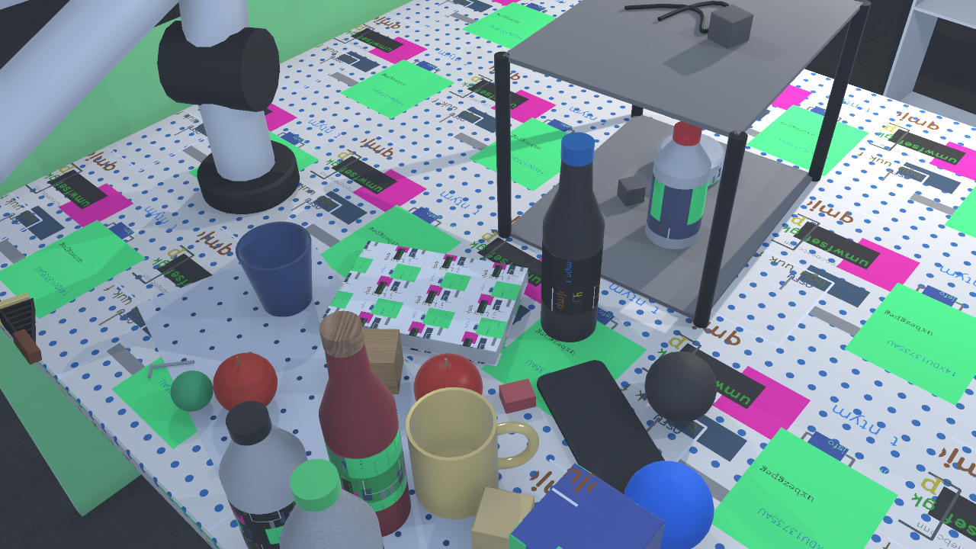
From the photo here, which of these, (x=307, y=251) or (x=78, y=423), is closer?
(x=307, y=251)

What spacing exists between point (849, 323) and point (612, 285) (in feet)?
0.831

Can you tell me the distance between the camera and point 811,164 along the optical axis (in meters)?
1.093

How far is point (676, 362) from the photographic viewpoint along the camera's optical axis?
2.607ft

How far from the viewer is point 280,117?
1248mm

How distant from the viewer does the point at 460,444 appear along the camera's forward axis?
2.630 ft

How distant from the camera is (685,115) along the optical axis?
78.9cm

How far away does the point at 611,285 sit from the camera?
3.180 feet

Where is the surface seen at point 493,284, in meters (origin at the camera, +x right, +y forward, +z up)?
(0.006, 0.941, -0.010)

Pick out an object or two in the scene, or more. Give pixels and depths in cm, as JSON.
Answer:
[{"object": "ball", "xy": [680, 386], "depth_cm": 78.3}, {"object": "mug", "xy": [458, 435], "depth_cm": 79.3}]

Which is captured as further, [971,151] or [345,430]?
[971,151]

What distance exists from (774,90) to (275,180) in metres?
0.597

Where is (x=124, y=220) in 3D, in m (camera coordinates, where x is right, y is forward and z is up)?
(-0.455, 1.079, 0.067)

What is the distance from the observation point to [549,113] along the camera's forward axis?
123.7 centimetres

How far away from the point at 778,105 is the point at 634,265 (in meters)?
0.425

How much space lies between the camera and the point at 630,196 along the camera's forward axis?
1.056m

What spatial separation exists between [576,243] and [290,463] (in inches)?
13.23

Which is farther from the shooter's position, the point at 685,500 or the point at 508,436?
the point at 508,436
